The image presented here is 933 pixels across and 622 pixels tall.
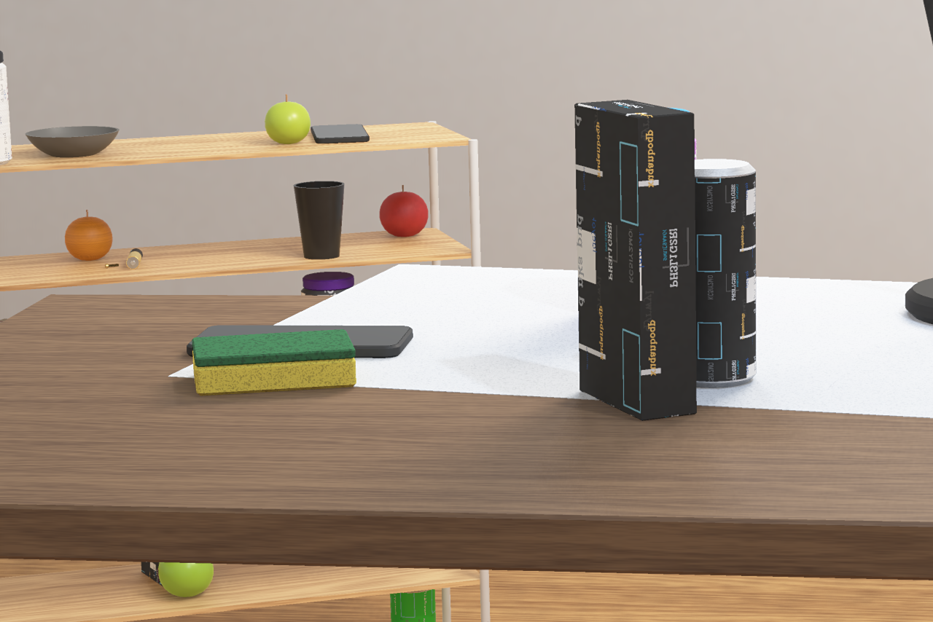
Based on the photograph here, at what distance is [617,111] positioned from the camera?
134.6 cm

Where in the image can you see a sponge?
(273, 362)

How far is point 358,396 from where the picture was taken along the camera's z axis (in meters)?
1.435

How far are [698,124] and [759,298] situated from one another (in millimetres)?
3035

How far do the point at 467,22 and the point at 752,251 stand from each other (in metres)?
3.562

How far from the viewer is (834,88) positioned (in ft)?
14.914

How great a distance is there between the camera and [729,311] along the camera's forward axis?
1.417 meters

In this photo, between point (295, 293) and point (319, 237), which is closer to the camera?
point (319, 237)

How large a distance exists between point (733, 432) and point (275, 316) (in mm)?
470

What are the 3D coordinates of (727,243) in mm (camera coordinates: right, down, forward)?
(156, -40, 1409)

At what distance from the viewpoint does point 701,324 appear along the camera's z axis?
141.9cm

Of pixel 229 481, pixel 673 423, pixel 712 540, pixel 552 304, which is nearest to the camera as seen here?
pixel 712 540

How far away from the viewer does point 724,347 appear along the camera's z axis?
142.1cm

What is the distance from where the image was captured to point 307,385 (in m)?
1.452

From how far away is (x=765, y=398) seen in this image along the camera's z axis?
1.401 metres

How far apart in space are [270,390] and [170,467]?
0.585ft

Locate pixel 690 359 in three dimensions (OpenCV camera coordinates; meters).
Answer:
(0.129, 0.028, 1.358)
